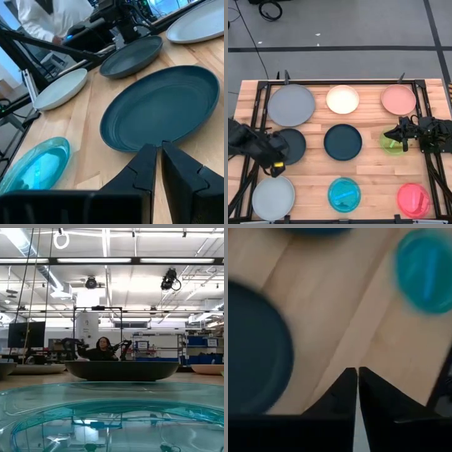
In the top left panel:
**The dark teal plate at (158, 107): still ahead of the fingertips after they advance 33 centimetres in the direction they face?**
No

